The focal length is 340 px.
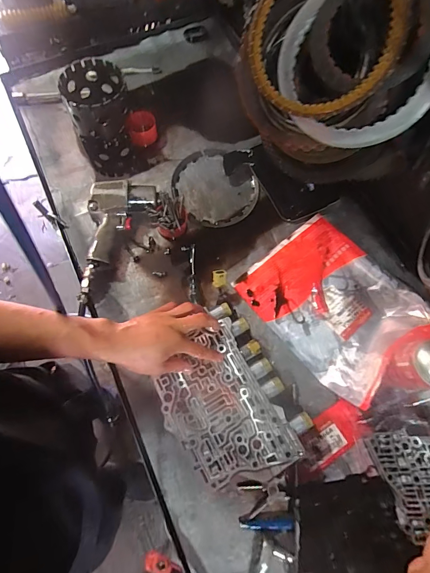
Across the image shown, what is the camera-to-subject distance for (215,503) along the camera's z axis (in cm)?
57.8

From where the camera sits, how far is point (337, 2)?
34.0 centimetres

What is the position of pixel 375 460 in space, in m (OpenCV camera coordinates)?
(0.257, 0.275, 0.602)

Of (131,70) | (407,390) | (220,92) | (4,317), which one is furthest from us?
(220,92)

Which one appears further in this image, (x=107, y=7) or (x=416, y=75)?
(x=107, y=7)

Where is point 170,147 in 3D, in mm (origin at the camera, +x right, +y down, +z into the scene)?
(-107, -337, 790)

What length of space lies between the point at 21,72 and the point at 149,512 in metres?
1.416

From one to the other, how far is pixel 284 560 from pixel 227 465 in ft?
0.562

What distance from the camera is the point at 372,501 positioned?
22.77 inches

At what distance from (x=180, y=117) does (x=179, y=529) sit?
118.7 cm

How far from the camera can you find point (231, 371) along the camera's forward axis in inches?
21.56

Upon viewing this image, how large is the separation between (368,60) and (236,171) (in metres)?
0.427

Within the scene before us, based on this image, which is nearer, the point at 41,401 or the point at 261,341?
the point at 41,401

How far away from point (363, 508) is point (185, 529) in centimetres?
26.9

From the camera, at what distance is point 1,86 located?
5.130ft

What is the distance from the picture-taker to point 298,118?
1.305 ft

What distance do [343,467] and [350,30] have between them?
0.621 meters

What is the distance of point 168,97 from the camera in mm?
1128

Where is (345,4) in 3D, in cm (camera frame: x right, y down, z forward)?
(14.1, -30.4, 33.9)

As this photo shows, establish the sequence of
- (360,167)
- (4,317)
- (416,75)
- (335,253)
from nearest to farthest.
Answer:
1. (416,75)
2. (4,317)
3. (360,167)
4. (335,253)

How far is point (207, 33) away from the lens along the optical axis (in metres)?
0.926

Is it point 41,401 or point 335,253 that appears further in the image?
point 335,253

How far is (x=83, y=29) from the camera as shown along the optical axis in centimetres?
89.6
